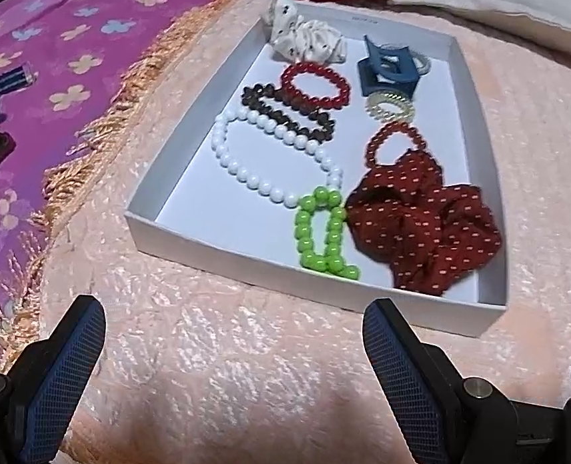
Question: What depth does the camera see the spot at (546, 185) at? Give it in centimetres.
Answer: About 29.9 cm.

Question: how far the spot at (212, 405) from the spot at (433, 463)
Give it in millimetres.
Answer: Roughly 126 mm in a straight line.

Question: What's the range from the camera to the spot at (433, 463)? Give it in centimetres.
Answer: That's 7.0 cm.

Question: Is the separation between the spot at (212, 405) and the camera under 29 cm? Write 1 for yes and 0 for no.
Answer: 1

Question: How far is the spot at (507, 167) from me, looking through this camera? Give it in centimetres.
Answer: It's roughly 30.6 cm from the lens.

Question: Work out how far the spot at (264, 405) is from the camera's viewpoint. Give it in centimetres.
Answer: Depth: 17.8 cm.

